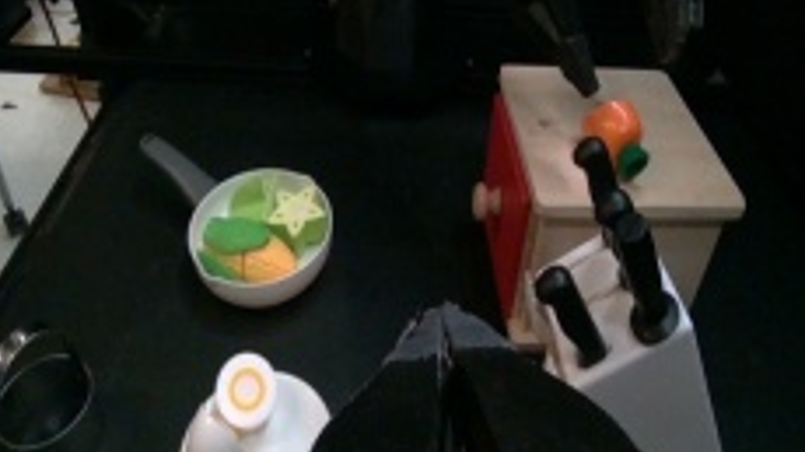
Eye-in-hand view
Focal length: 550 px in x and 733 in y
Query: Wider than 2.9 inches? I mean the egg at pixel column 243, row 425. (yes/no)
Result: No
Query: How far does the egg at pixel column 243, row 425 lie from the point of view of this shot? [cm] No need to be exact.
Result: Approximately 36 centimeters.
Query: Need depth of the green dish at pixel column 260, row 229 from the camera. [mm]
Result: Estimated at 502 millimeters.
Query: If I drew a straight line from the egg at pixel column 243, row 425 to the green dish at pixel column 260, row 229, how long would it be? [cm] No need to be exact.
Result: Just about 18 centimeters.
